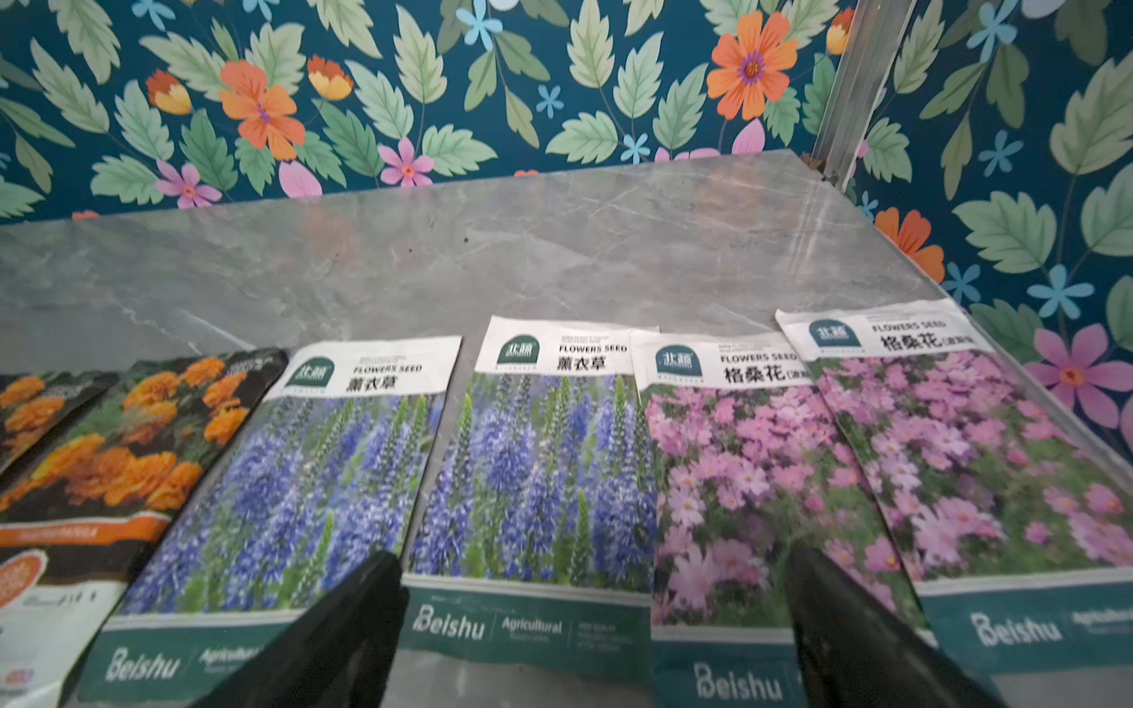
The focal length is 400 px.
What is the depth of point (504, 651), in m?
0.148
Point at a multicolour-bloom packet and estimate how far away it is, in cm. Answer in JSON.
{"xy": [1009, 514], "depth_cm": 16.4}
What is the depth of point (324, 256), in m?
0.348
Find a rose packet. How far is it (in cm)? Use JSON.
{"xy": [757, 468], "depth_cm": 18.8}
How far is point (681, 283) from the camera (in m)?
0.287
